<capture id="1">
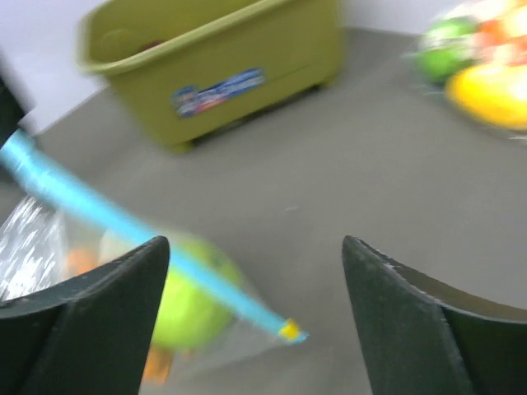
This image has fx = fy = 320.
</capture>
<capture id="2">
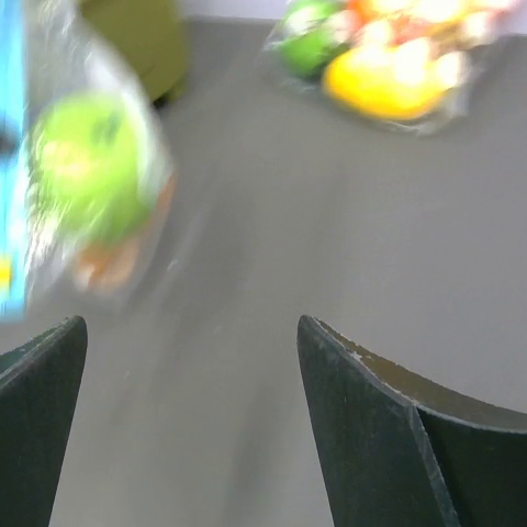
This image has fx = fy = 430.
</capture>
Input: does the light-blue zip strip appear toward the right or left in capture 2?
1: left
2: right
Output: 1
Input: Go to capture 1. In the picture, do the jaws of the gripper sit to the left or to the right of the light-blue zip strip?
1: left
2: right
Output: 2
